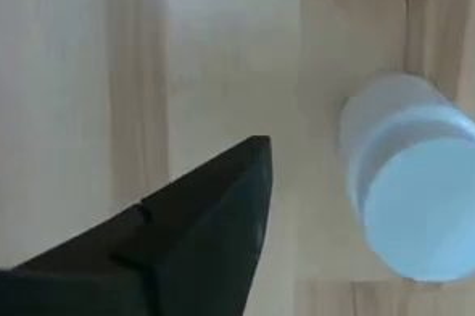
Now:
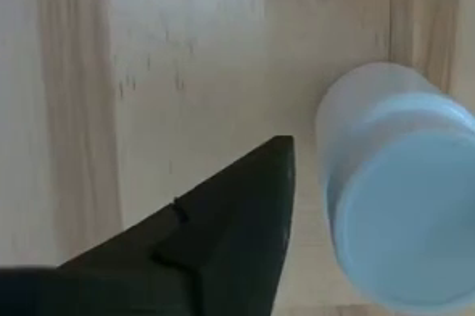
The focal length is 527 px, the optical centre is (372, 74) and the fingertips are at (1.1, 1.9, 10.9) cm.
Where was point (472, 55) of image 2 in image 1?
out of view
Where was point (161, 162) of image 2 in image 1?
[205, 148]
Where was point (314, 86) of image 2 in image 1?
[339, 91]
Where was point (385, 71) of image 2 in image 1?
[401, 82]
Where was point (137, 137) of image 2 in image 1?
[186, 129]
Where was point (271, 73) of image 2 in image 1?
[302, 79]
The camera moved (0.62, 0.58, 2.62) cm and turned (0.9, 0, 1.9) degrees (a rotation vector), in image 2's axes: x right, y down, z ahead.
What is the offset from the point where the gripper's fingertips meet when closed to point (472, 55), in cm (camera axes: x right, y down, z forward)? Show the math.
Match in image 1: out of view, so can't triangulate
Depth by eye ≈ 16.6 cm
Right of the camera = (x − centre x) × depth ÷ focal length = (472 − 372) × 16.6 ÷ 527 = 3.1 cm
Down from the camera = (y − centre y) × depth ÷ focal length = (55 − 74) × 16.6 ÷ 527 = -0.6 cm
Offset = (right, down, depth) − fingertips = (3.1, -0.6, 16.6) − (1.1, 1.9, 10.9) = (2.0, -2.5, 5.7) cm
If I closed now, would that point be between the fingertips? no
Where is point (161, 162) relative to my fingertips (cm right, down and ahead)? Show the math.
Match in image 1: (205, 148)
Lens distortion: small
Corrected for the turn = (205, 148) rotated by (-0.9, 0, -1.9) degrees = (207, 162)
Parallax in x = 207 − 161 = 46 px
Pixels from centre = 207 − 372 = -165 px
Depth = (focal length × move right − pixels from centre × move ahead) ÷ parallax = (527 × 0.62 − (-165) × 2.62) ÷ 46 = (326.74 − (-432.3)) ÷ 46 = 759.04 ÷ 46 = 16.5 cm
Right of the camera = (x − centre x) × depth ÷ focal length = (161 − 372) × 16.5 ÷ 527 = -6.6 cm
Down from the camera = (y − centre y) × depth ÷ focal length = (162 − 74) × 16.5 ÷ 527 = 2.8 cm
Offset = (right, down, depth) − fingertips = (-6.6, 2.8, 16.5) − (1.1, 1.9, 10.9) = (-7.7, 0.9, 5.6) cm
If I closed now, would that point be between the fingertips? no
